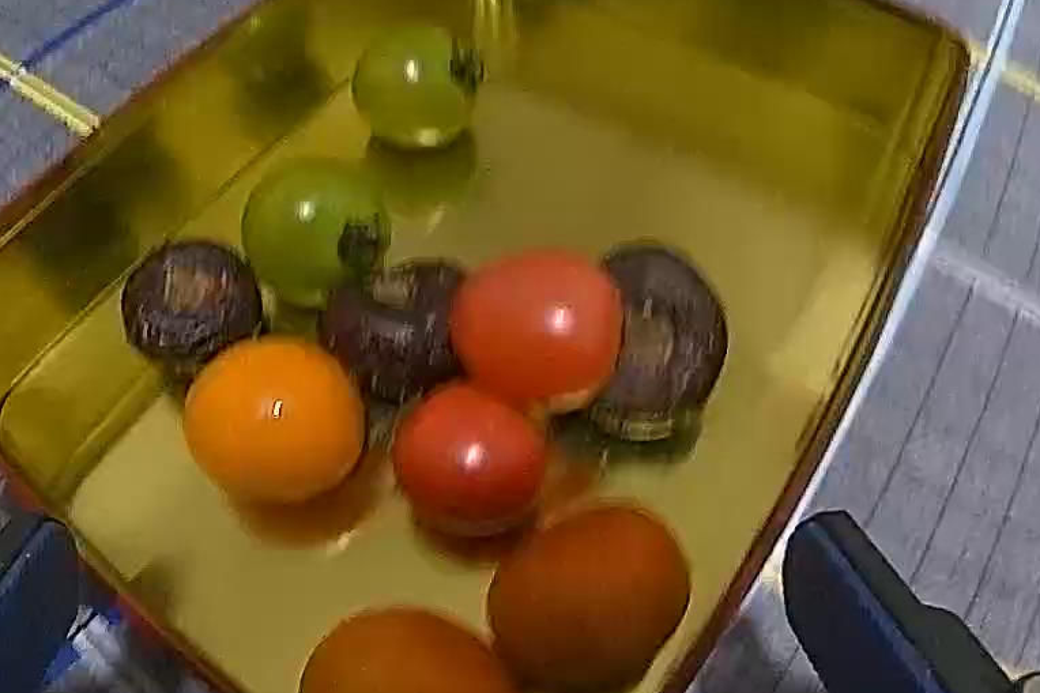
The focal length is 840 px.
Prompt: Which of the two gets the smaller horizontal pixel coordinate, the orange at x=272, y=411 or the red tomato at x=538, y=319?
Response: the orange

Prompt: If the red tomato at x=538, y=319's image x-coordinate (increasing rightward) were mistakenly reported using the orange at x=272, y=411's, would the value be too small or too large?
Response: too small

